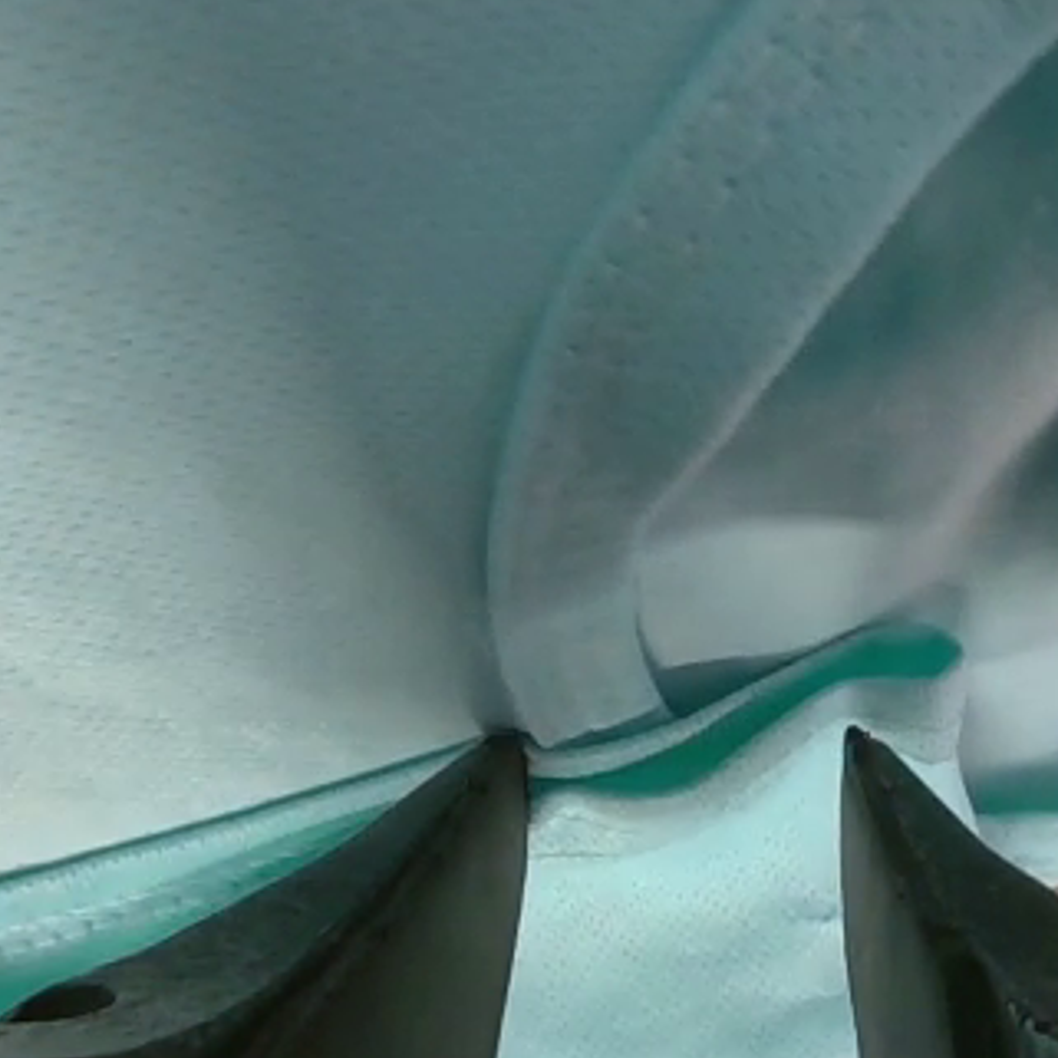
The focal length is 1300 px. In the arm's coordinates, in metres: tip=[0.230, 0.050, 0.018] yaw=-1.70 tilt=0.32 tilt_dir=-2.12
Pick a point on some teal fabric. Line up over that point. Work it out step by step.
Teal fabric: pixel (291, 308)
Going straight down, the gripper lands at: (665, 723)
Offset right in the image ≈ -0.023 m
Offset up in the image ≈ 0.070 m
Image right, in the arm's axes = (cos(yaw), sin(yaw)) = (cos(-1.70), sin(-1.70)) = (-0.129, -0.992)
Image up, in the arm's axes = (-sin(yaw), cos(yaw)) = (0.992, -0.129)
Move = offset right × image right + offset up × image up = -0.023 × (-0.129, -0.992) + 0.070 × (0.992, -0.129) = (0.072, 0.014) m
Target = tip + move = (0.230, 0.050) + (0.072, 0.014) = (0.302, 0.064) m
Length of the move = √(0.072² + 0.014²) = 0.073 m
Lined up already (within 0.02 m)? 0.073 ≥ 0.02, so no
